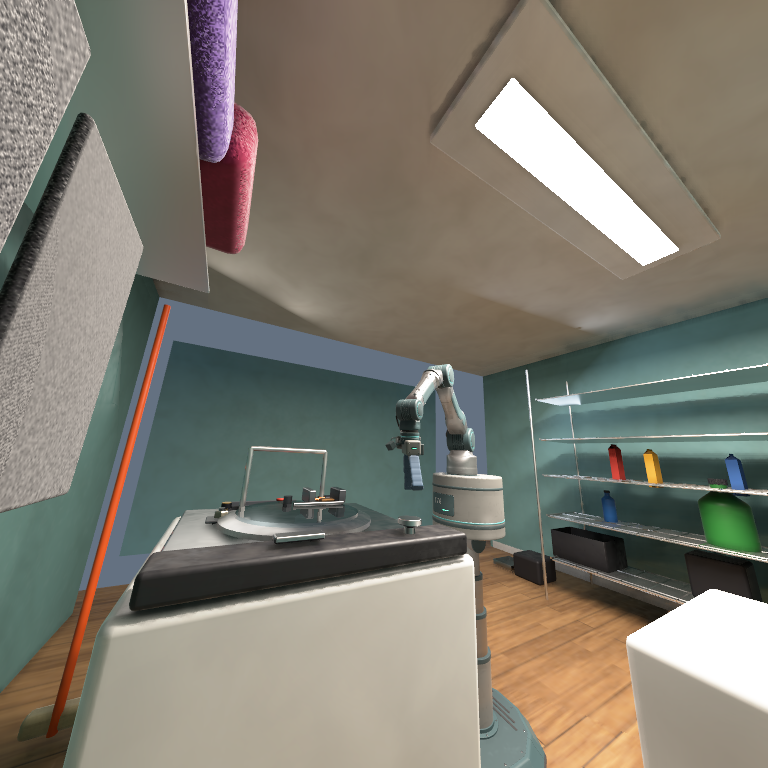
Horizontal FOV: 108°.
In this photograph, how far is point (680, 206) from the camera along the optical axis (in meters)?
1.50

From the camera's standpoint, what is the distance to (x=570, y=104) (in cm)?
109.7

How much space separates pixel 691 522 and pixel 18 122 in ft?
13.79

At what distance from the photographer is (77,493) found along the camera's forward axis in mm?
1849

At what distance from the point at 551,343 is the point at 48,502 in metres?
4.52

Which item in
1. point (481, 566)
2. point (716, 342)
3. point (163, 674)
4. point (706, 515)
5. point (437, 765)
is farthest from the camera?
point (481, 566)

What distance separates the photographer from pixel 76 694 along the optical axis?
1.44 meters

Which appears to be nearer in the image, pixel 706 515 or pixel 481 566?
pixel 706 515

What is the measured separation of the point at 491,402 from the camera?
468.8 cm

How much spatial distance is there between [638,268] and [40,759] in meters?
4.07

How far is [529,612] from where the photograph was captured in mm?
2421

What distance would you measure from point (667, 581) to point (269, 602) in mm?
3433

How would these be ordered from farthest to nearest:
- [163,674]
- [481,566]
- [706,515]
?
1. [481,566]
2. [706,515]
3. [163,674]

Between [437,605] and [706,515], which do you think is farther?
[706,515]

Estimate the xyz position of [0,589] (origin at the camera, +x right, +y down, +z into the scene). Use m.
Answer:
(-1.772, 0.949, 1.288)

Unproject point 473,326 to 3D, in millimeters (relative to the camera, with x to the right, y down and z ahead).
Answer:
(998, -641, 3109)

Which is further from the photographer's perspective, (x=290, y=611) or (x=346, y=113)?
(x=346, y=113)

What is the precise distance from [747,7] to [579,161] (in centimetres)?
50.5

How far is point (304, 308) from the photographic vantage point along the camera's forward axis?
2885 millimetres

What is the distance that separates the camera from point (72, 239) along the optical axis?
45.1cm

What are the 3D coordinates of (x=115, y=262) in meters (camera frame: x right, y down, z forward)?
(-0.581, -0.263, 0.603)

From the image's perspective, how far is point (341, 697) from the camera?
23.19 inches

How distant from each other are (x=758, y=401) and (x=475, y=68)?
10.924ft
